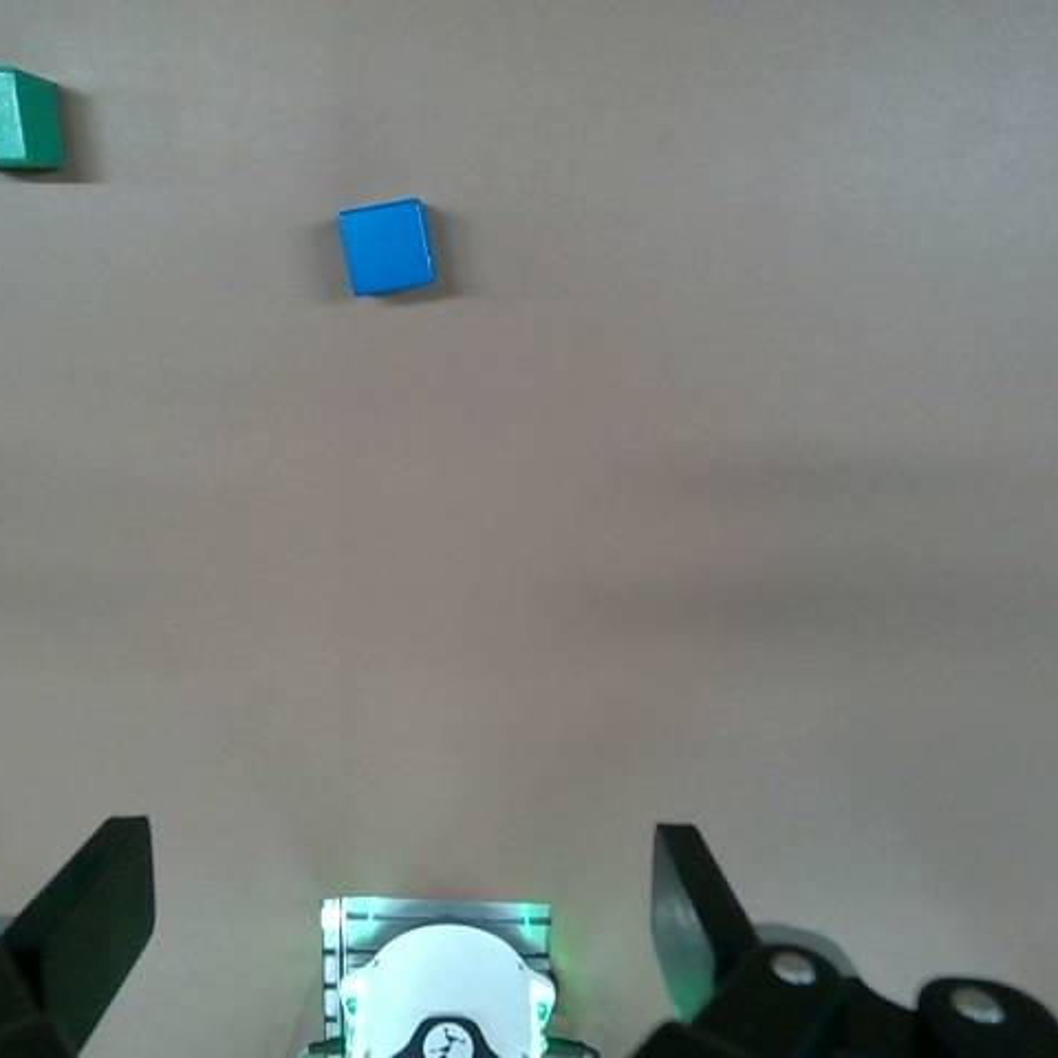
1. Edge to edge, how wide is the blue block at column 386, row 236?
around 5.0 centimetres
